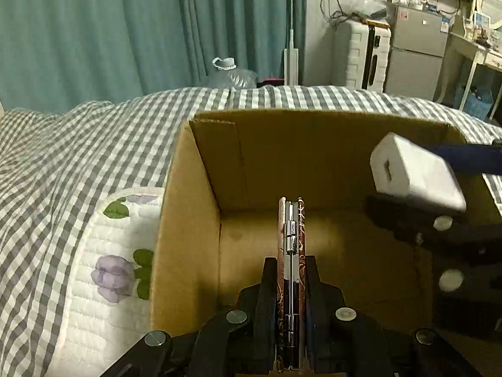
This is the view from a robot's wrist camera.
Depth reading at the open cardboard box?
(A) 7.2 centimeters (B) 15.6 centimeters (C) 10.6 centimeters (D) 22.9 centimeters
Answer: (B) 15.6 centimeters
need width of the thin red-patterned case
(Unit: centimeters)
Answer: 1.0 centimeters
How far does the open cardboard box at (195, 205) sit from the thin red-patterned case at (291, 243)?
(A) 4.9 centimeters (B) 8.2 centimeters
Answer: (B) 8.2 centimeters
